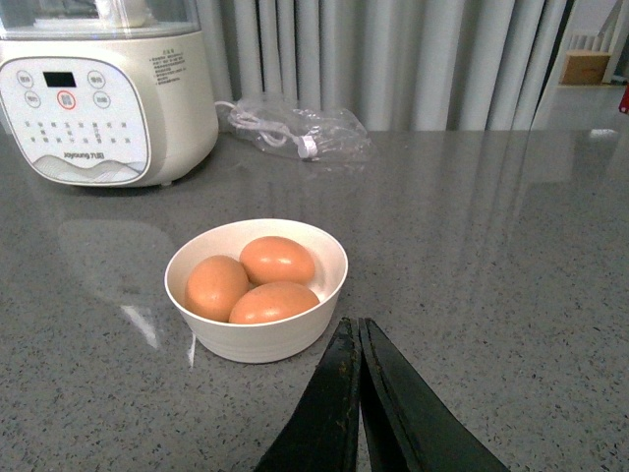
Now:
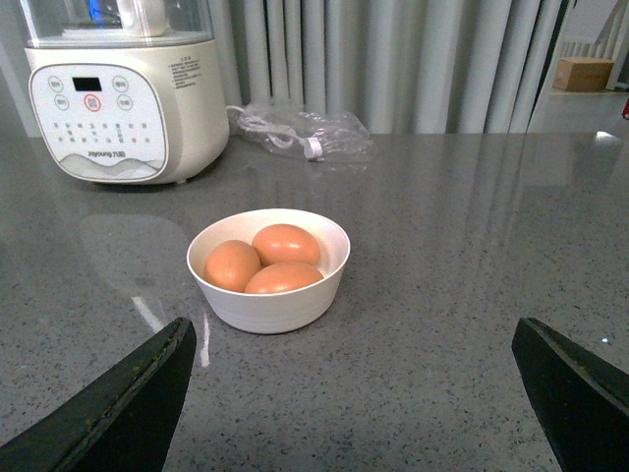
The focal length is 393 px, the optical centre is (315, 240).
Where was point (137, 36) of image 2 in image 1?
[114, 27]
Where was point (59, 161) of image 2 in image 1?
[32, 163]
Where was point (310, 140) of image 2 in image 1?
[304, 138]
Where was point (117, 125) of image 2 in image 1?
[94, 124]
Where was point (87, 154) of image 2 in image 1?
[63, 156]
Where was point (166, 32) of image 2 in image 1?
[147, 23]
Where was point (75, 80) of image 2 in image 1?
[46, 74]
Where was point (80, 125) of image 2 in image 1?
[53, 124]
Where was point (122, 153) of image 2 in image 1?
[100, 155]
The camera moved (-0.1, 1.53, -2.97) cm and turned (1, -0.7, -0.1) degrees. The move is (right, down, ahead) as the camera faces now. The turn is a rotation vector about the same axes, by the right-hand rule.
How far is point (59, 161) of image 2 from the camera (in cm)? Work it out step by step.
Same point in image 1: (32, 163)
Lens distortion: small
Without the rotation = (32, 163) rotated by (-1, 0.7, 0.1) degrees = (40, 170)
Disparity in x = 40 - 59 = -19 px
Pixels from centre = 40 - 315 = -275 px
Depth = (focal length * move right - pixels from centre * move ahead) / disparity = (393 * (-0.1) - (-275) * (-2.97)) / (-19) = (-39.3 - 816.75) / (-19) = -856.05 / (-19) = 45.1 cm
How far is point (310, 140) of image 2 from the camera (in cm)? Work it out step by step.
Same point in image 1: (304, 138)
Lens distortion: small
Without the rotation = (304, 138) rotated by (-1, 0.7, 0.1) degrees = (309, 145)
Disparity in y = 145 - 140 = 5 px, too small to triangulate
Depth: about 58.0 cm
